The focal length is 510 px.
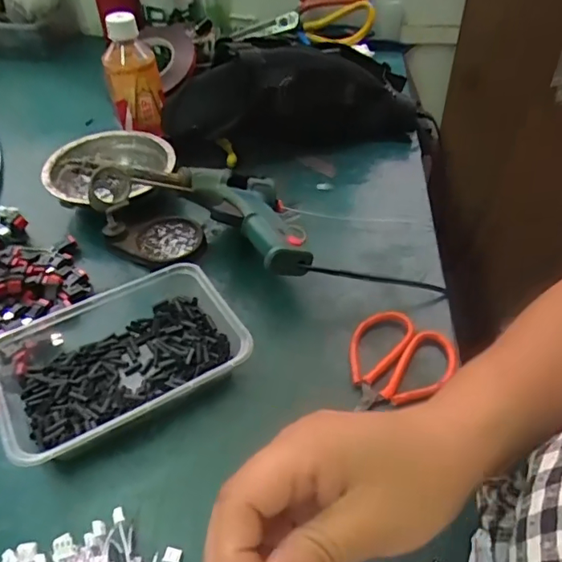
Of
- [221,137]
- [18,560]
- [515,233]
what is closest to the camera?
[18,560]

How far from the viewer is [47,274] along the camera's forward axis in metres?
0.445

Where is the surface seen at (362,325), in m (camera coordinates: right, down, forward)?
(0.064, 0.035, 0.404)

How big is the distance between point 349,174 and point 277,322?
20.3 centimetres

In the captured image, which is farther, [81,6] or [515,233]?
[515,233]

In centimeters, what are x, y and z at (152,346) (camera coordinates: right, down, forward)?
(-10.0, 5.1, 40.0)

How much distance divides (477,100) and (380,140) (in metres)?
0.250

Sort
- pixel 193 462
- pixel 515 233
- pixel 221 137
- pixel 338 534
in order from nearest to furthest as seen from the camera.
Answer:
pixel 338 534 < pixel 193 462 < pixel 221 137 < pixel 515 233

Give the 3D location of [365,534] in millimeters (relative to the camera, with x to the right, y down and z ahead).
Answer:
(31, 94, 190)

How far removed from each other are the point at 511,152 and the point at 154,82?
601mm

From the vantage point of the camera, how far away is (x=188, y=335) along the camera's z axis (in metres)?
0.393

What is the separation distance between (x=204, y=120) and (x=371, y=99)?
0.184m

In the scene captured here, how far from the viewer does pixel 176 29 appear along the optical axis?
688mm

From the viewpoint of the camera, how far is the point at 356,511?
0.191 m

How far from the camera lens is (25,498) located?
0.320 metres

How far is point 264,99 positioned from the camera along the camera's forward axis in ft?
1.837

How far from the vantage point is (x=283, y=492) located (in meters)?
0.191

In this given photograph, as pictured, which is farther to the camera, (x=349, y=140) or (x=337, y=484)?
(x=349, y=140)

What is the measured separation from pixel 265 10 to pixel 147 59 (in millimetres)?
238

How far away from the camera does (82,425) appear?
13.22 inches

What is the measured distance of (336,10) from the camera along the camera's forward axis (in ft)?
2.063

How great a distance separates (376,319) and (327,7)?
0.431m

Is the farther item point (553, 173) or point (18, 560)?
point (553, 173)
